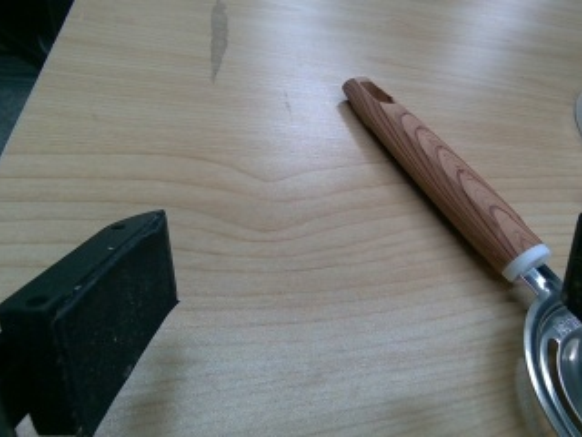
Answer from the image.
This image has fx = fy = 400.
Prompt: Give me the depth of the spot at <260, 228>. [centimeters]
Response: 14.1 centimeters.

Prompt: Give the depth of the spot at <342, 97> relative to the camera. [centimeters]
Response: 20.2 centimeters.

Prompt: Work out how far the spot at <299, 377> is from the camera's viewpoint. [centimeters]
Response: 11.0 centimeters.

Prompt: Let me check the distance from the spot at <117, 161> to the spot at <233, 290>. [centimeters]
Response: 6.8 centimeters.

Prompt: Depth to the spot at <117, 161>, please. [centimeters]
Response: 15.1 centimeters.

